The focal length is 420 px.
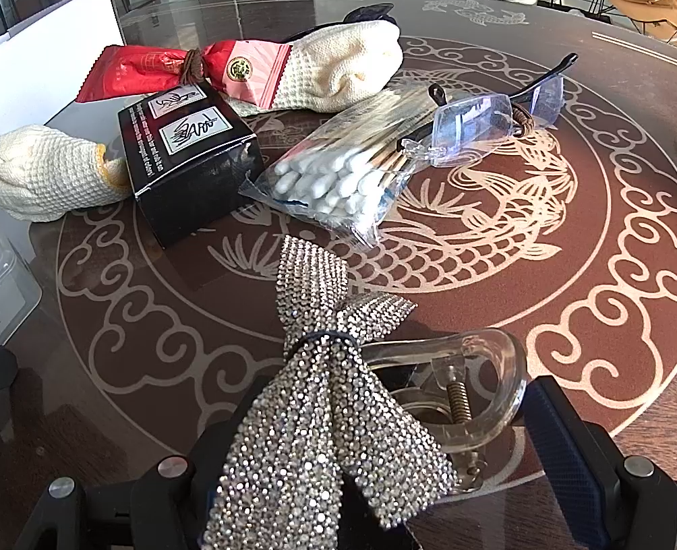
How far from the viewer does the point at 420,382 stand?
117 millimetres

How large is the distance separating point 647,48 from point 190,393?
1.612 feet

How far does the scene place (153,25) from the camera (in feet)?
1.58

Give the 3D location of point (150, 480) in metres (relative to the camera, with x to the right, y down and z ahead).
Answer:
(-0.040, 0.041, 0.071)

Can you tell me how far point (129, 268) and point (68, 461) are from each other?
0.296 ft

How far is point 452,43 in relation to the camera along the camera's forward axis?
0.964ft

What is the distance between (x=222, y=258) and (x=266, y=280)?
0.03 m

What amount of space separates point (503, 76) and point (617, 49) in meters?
0.17

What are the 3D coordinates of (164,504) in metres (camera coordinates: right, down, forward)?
(-0.035, 0.043, 0.065)

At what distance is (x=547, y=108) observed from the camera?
0.20m

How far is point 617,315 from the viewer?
0.423 feet

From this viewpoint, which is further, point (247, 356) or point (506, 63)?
point (506, 63)

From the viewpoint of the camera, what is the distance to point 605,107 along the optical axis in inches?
8.64

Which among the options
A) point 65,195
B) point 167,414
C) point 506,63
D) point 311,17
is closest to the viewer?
point 167,414

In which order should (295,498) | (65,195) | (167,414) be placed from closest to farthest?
(295,498), (167,414), (65,195)

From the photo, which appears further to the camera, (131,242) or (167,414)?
(131,242)

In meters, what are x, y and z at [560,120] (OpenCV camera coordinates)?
(0.130, -0.094, 0.210)

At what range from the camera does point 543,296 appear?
13.9 cm

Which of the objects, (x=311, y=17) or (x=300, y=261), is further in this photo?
(x=311, y=17)

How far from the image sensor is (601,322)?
12.8 cm

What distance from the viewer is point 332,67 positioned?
213 millimetres

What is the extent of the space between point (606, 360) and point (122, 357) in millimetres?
180

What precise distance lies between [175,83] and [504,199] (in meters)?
0.19
